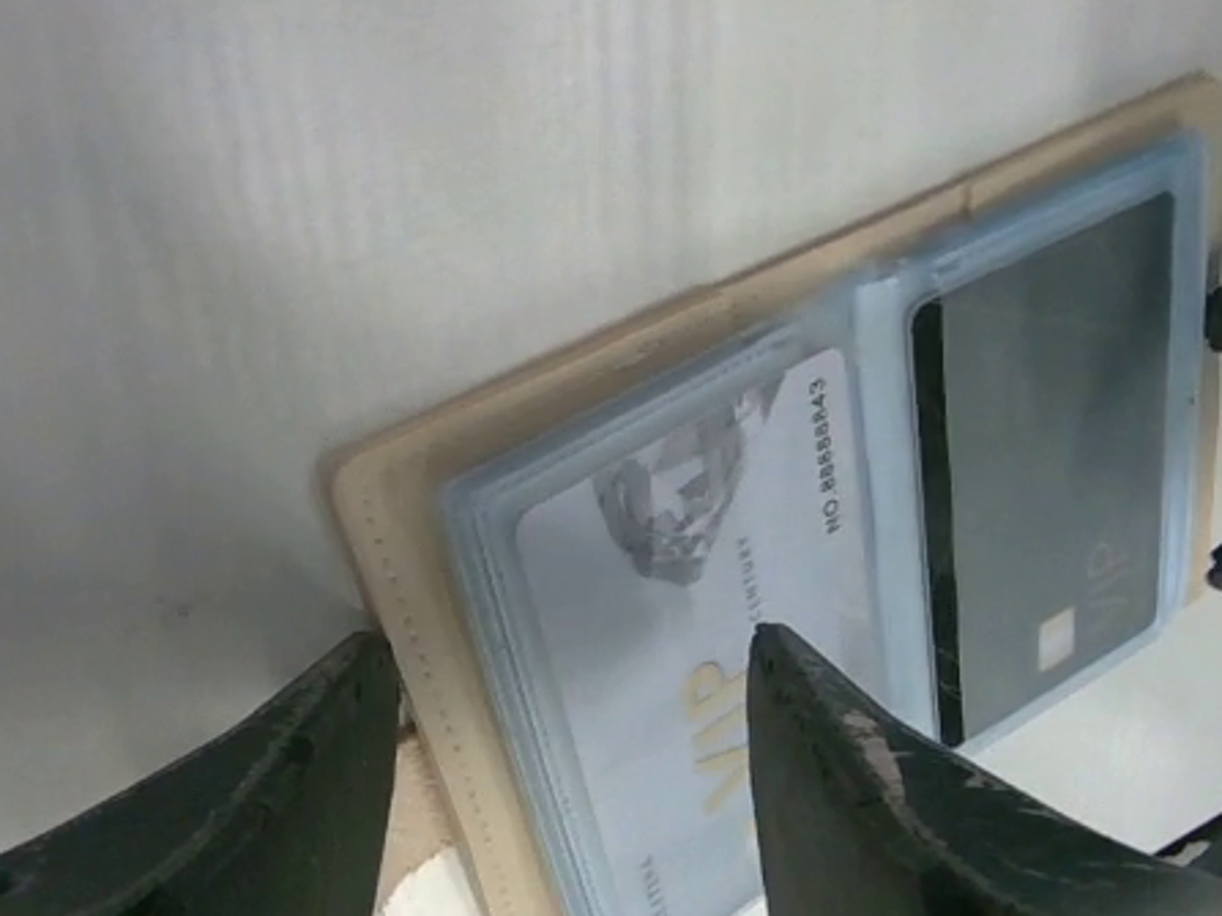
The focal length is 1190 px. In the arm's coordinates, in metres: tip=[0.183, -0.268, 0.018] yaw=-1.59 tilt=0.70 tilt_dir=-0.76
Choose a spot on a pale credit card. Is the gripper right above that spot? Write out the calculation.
Pale credit card: pixel (701, 542)
Where the gripper would land: (538, 632)
Error right in the image ≈ 0.025 m
Error up in the image ≈ 0.008 m
Image right, in the arm's axes = (cos(yaw), sin(yaw)) = (cos(-1.59), sin(-1.59)) = (-0.019, -1.000)
Image up, in the arm's axes = (-sin(yaw), cos(yaw)) = (1.000, -0.019)
Move = error right × image right + error up × image up = 0.025 × (-0.019, -1.000) + 0.008 × (1.000, -0.019) = (0.008, -0.025) m
Target = tip + move = (0.183, -0.268) + (0.008, -0.025) = (0.191, -0.293) m
Distance to move = √(0.008² + (-0.025)²) = 0.026 m
Lined up (within 0.02 m)? 0.026 ≥ 0.02, so no
